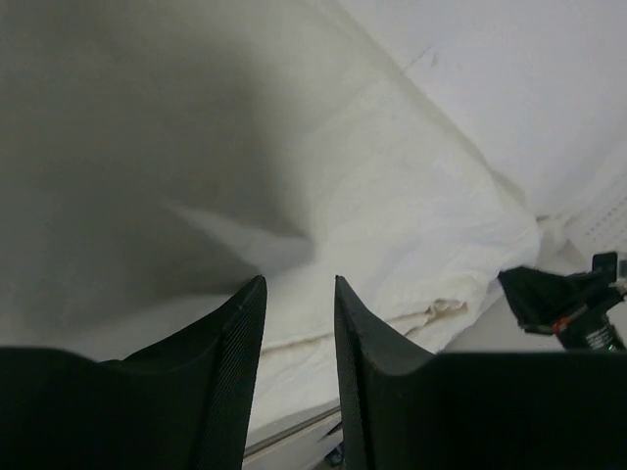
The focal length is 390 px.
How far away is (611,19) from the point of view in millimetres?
187

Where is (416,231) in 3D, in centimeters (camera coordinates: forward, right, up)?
(21.8, 5.8, 0.4)

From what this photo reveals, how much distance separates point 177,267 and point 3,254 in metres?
0.046

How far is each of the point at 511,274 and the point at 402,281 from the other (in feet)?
0.815

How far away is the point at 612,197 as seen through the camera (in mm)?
594

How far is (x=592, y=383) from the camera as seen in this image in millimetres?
32

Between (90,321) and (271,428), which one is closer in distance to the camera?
(90,321)

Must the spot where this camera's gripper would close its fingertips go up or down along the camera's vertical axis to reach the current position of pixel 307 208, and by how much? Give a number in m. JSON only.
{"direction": "up", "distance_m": 0.028}

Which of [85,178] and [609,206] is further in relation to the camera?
[609,206]

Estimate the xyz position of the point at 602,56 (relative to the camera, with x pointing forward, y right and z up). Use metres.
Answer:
(0.214, 0.162, 0.102)

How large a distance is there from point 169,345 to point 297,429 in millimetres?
408

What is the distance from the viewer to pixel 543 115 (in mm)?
224

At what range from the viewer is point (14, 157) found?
74 millimetres

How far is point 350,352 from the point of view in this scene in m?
0.078

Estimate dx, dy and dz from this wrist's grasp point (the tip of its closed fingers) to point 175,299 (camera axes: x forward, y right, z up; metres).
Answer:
(-0.016, -0.042, -0.004)

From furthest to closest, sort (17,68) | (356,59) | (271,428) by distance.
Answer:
(271,428)
(356,59)
(17,68)

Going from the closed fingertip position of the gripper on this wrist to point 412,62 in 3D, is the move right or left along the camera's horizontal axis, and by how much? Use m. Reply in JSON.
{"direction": "right", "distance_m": 0.038}

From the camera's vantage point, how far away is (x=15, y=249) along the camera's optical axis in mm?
87

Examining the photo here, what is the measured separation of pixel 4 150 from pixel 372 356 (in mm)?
80

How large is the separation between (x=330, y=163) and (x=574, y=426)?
111 millimetres

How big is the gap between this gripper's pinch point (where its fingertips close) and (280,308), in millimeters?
43

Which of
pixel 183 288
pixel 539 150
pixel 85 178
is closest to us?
pixel 85 178

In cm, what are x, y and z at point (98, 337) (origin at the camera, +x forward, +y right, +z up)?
(12.4, -7.0, -3.2)

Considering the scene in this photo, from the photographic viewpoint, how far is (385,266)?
0.748ft

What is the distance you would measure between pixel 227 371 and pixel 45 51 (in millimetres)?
69

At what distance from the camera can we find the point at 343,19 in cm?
9.5

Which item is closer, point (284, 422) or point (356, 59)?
point (356, 59)
